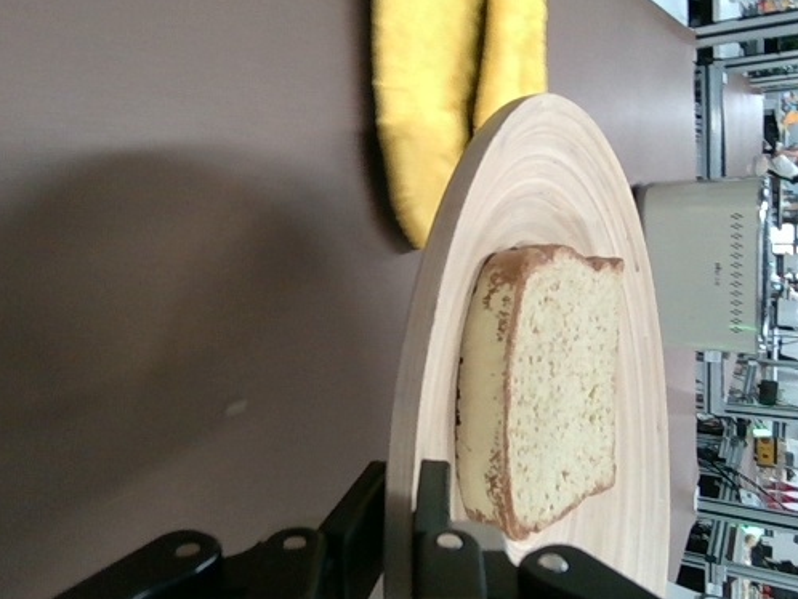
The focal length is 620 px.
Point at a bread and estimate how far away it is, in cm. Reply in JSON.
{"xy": [555, 373], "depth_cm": 21.6}
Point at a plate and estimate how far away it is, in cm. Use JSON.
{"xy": [548, 201], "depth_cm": 23.2}
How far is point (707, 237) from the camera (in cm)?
85.8
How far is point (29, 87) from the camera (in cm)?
19.8
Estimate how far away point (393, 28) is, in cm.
34.6
